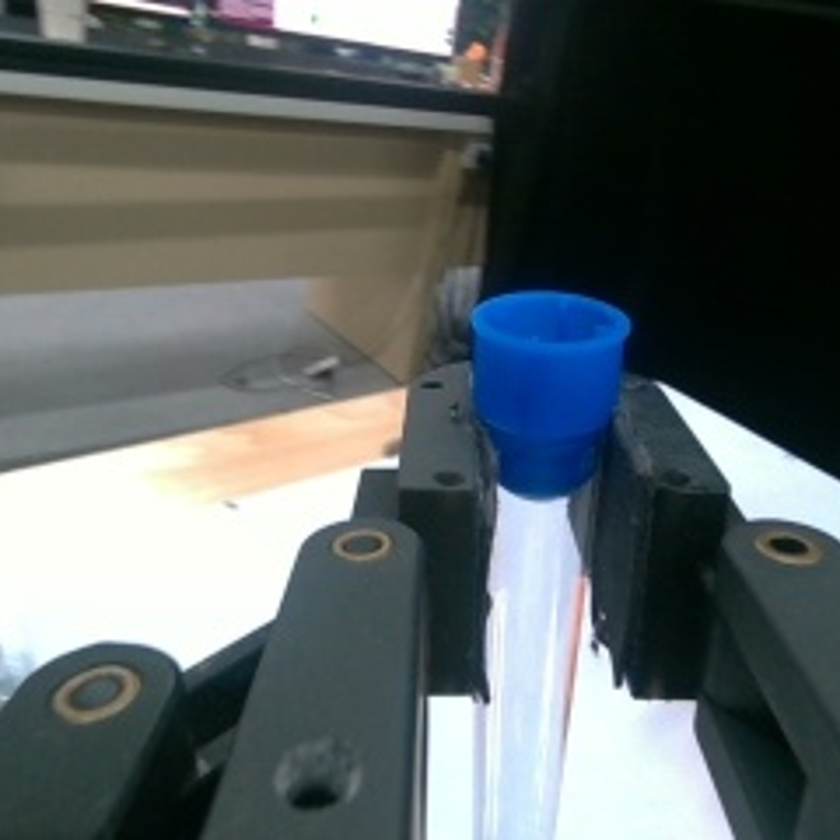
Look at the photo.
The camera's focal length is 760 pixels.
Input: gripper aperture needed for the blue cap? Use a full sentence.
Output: For the blue cap, the width is 0.017 m.
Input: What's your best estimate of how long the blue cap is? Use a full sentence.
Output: From one end to the other, the blue cap is roughly 0.026 m.
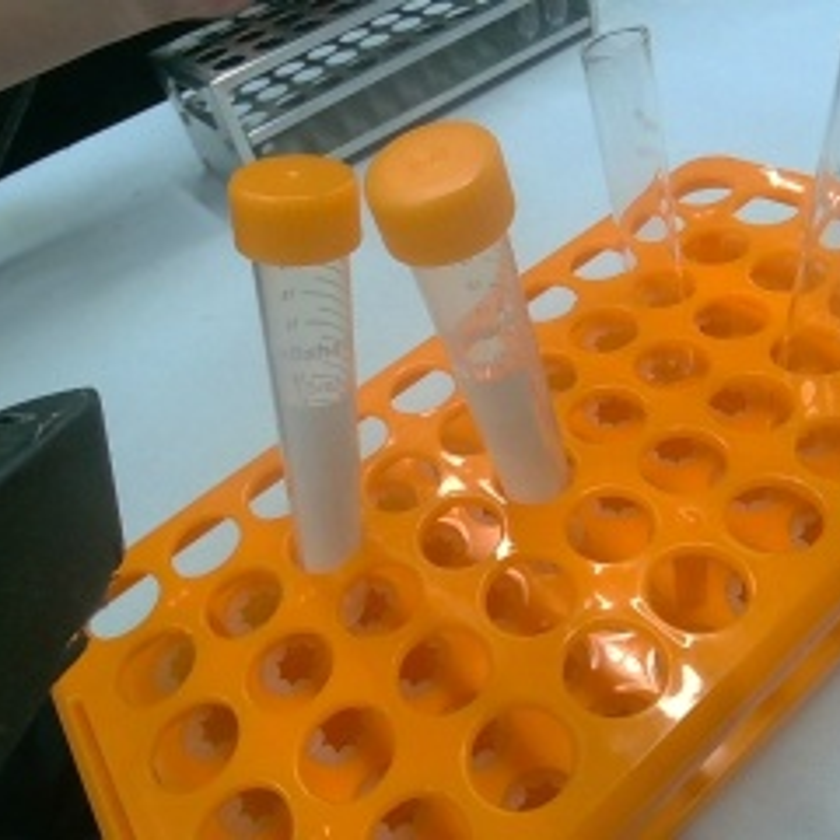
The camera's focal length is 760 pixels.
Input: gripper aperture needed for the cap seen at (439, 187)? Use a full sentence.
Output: For the cap seen at (439, 187), the width is 0.019 m.
